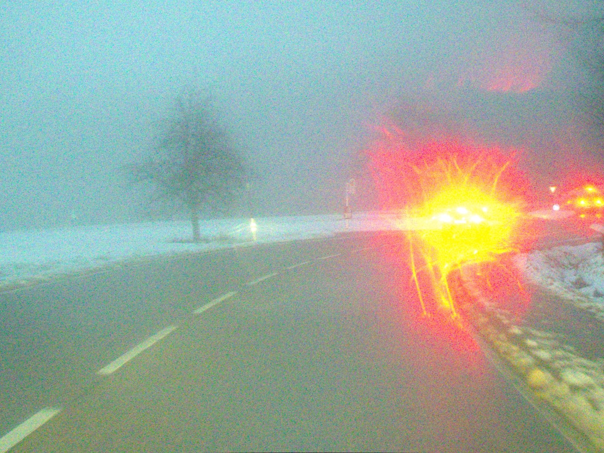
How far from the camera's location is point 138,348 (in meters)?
12.8

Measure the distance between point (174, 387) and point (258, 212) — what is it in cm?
3784

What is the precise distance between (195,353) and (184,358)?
1.13 ft

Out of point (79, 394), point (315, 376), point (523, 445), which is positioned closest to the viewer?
point (523, 445)

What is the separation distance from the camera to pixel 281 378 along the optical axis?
36.9 feet

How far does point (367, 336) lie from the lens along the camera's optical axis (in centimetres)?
1485

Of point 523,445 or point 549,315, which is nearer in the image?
point 523,445

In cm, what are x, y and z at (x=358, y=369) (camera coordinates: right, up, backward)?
(51, -130, -1185)

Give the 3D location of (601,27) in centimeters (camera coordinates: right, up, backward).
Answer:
(982, 647, -4231)

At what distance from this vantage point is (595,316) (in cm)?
1685

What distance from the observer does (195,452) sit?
26.0ft

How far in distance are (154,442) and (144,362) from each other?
14.1 ft

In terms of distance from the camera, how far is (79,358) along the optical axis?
1203cm

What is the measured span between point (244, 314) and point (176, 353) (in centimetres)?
427

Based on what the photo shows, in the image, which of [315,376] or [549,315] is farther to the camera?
[549,315]

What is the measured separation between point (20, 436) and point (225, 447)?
1.30 m

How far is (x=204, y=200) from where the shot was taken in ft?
197

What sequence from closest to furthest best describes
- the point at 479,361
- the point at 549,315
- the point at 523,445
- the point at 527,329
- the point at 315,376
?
the point at 523,445
the point at 315,376
the point at 479,361
the point at 527,329
the point at 549,315

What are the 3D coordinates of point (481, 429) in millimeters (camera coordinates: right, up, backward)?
(1235, -1383, -8897)

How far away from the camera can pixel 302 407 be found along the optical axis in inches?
374

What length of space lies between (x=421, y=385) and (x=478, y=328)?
5.55m

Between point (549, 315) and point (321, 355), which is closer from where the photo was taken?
point (321, 355)

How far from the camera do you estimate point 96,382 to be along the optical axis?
35.2 ft
